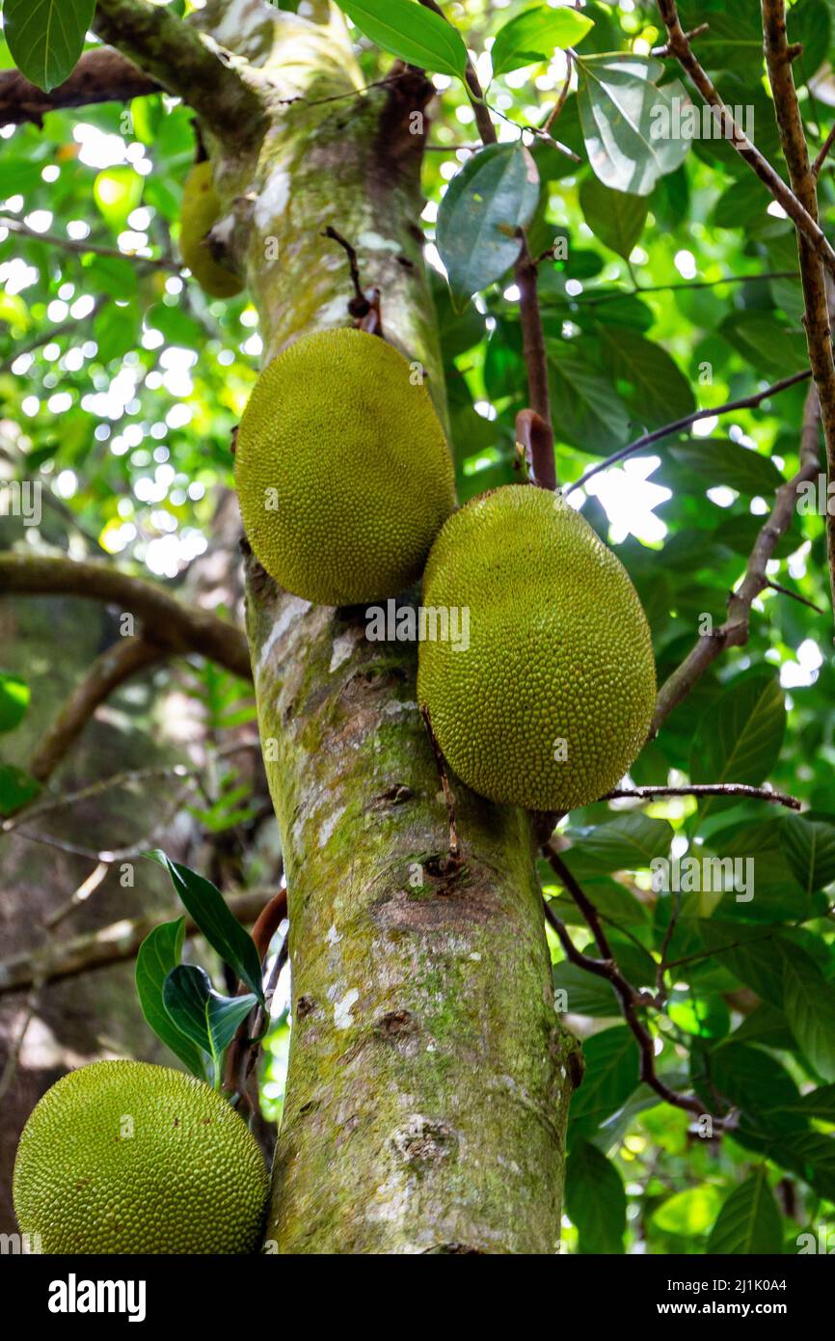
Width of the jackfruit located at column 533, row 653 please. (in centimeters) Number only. 21.4
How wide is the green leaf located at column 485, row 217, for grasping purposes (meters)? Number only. 0.086
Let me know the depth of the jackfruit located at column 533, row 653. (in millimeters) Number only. 1643
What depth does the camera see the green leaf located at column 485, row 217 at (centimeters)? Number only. 181.6
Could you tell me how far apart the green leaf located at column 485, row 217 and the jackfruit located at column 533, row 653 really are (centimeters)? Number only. 47.1
